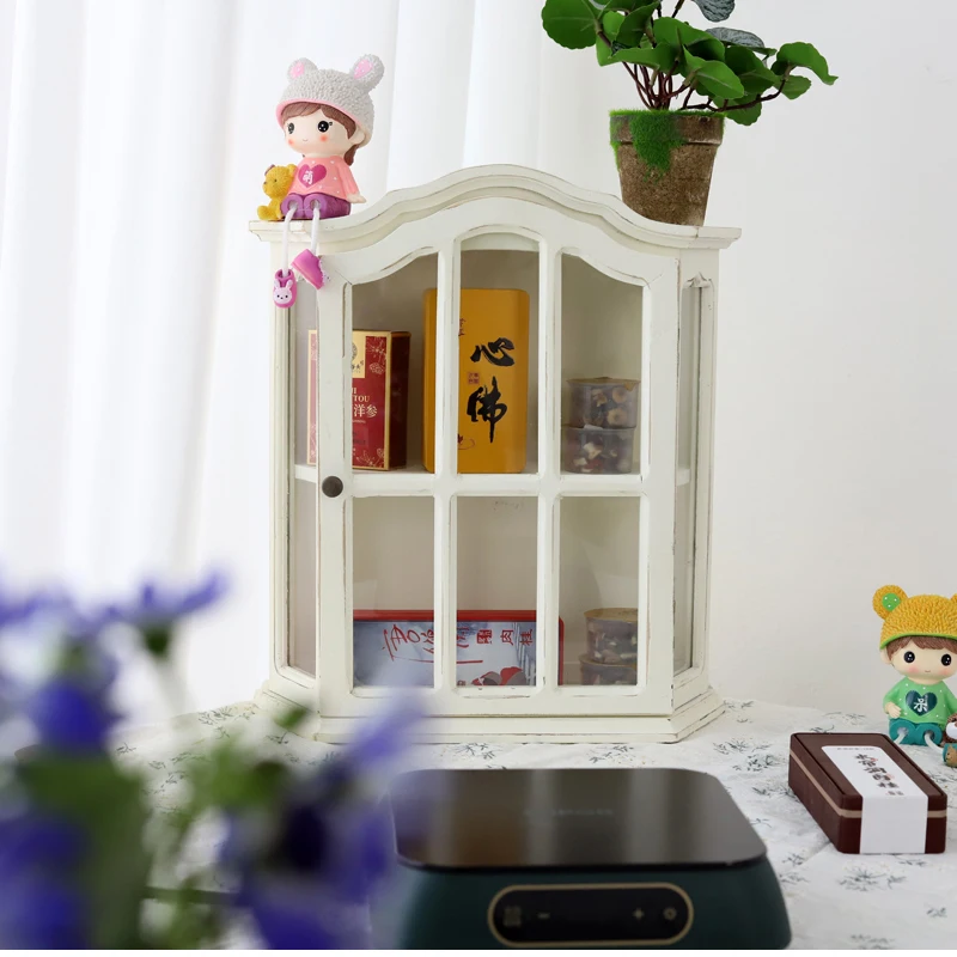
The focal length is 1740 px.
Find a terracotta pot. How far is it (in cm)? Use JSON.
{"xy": [666, 163], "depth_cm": 151.6}
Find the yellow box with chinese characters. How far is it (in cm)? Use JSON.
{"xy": [482, 381], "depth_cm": 150.5}
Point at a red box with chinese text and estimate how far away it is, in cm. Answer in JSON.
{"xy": [475, 647], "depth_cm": 151.4}
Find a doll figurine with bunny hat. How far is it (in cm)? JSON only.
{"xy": [324, 154], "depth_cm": 151.5}
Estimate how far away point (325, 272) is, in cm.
146.7
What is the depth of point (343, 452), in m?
1.483
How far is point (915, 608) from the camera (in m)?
1.503
